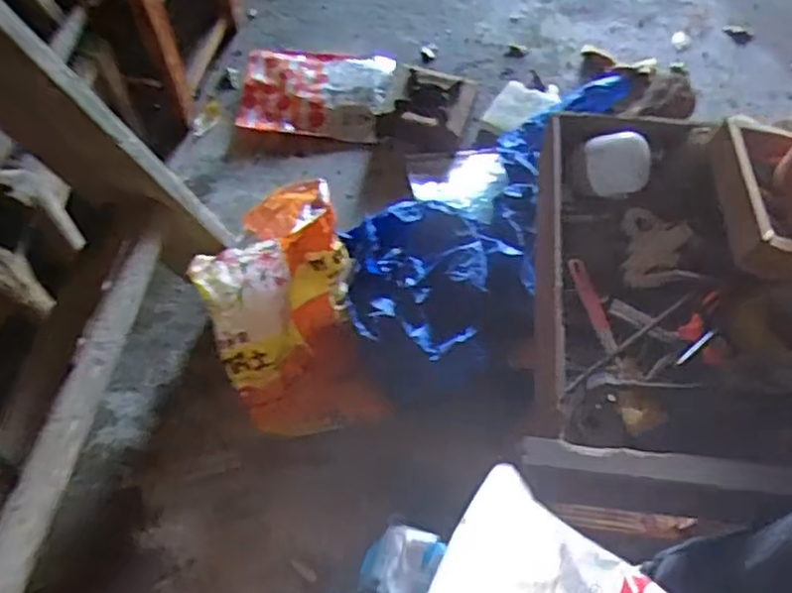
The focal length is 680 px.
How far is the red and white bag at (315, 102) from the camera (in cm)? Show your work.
Endpoints: (241, 92), (394, 100)
Physical size ≈ 35.7 cm
Apparent size = √((394 - 241)² + (100 - 92)²) = 153 px
Distance = focal length × physical size / apparent size = 680 × 35.7 / 153 = 158.7 cm
